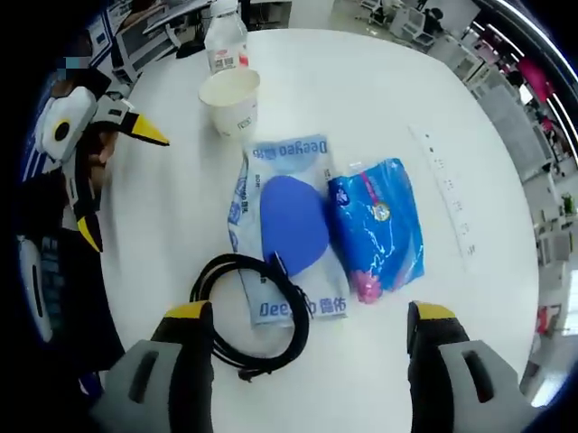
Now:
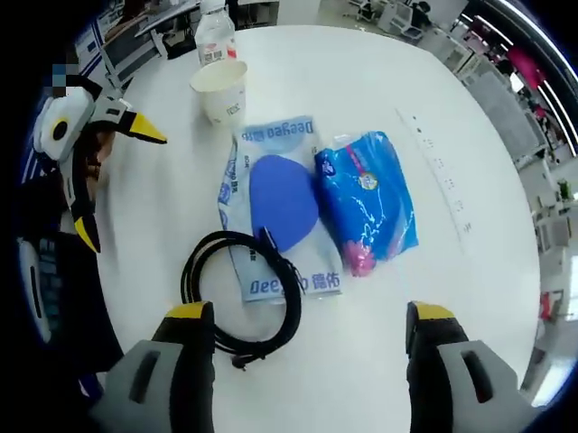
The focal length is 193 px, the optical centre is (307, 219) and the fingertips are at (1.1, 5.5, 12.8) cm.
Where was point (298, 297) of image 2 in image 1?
[306, 321]
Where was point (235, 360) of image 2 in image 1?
[241, 373]
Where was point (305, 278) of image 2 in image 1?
[313, 302]
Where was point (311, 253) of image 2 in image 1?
[320, 280]
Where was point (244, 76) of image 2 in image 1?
[256, 89]
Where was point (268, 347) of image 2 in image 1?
[275, 363]
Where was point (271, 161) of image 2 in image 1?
[282, 182]
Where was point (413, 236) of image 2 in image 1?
[420, 268]
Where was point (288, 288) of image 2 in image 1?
[297, 312]
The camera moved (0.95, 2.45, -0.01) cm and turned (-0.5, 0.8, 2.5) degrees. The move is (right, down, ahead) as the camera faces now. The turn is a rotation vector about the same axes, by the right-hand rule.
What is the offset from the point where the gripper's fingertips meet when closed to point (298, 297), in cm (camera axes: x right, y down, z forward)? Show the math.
Same point in image 1: (306, 321)
Lens distortion: too large to triangulate
Estimated depth ≈ 16.1 cm
Right of the camera ≈ -0.8 cm
Down from the camera ≈ 7.0 cm
Offset = (right, down, depth) - fingertips = (-0.8, 7.0, 16.1) - (1.1, 5.5, 12.8) = (-1.9, 1.5, 3.3) cm
Would the fingertips close on that exact spot? no
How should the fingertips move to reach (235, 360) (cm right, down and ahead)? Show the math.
Same point in image 1: (241, 373)
Lens distortion: too large to triangulate
Estimated depth ≈ 15.8 cm
Right of the camera ≈ -8.0 cm
Down from the camera ≈ 15.6 cm
Offset = (right, down, depth) - fingertips = (-8.0, 15.6, 15.8) - (1.1, 5.5, 12.8) = (-9.1, 10.1, 3.0) cm
Would the fingertips close on that exact spot? no
